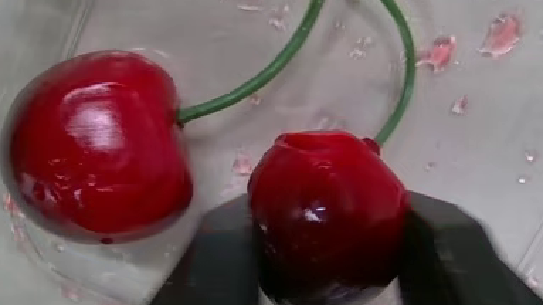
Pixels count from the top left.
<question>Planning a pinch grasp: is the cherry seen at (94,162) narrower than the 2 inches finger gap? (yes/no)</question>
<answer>Yes</answer>
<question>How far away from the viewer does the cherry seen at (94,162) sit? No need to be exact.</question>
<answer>About 3 inches</answer>
